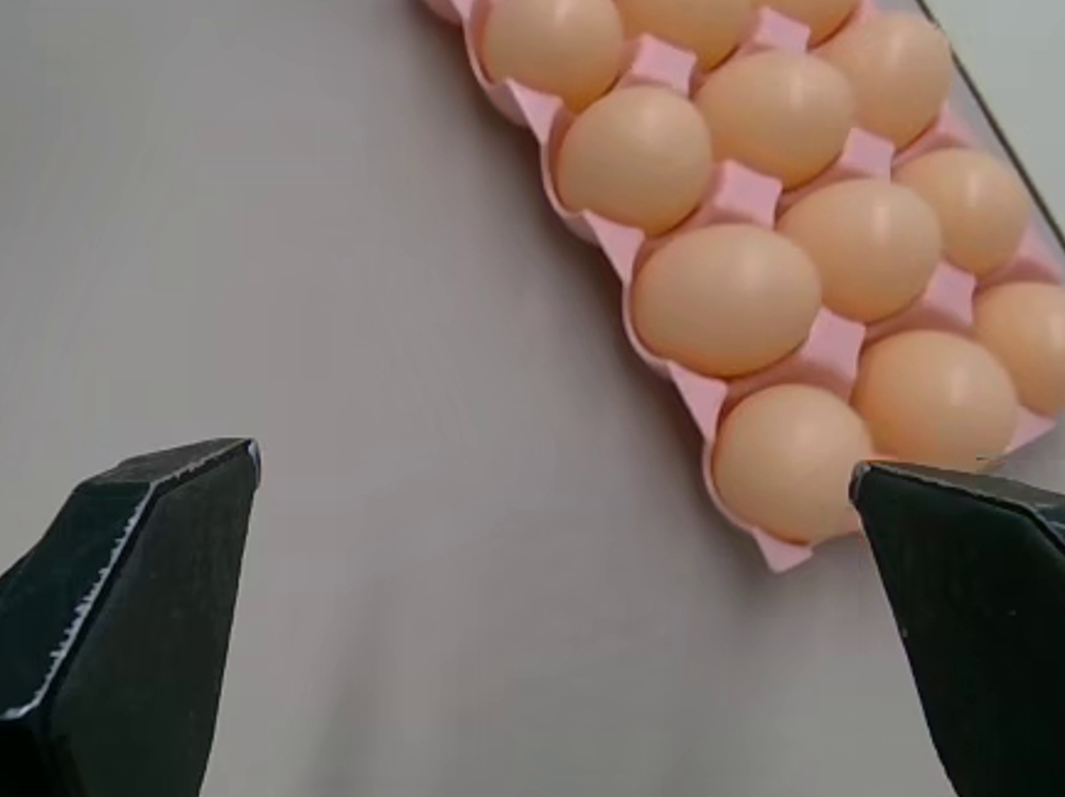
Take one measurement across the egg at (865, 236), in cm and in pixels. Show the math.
Real span: about 3.8 cm
Endpoints: (832, 185), (908, 302)
Span in the image = sqrt((908 - 832)^2 + (302 - 185)^2) = 140 px
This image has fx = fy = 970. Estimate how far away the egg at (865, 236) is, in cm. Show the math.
Distance = focal length * real span / span in the image = 970 * 3.8 / 140 = 26.3 cm
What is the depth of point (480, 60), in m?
0.273
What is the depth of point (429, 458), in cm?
24.6
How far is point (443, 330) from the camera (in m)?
0.264
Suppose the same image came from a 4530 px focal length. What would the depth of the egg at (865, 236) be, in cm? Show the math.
Distance = focal length * real span / span in the image = 4530 * 3.8 / 140 = 123.0 cm
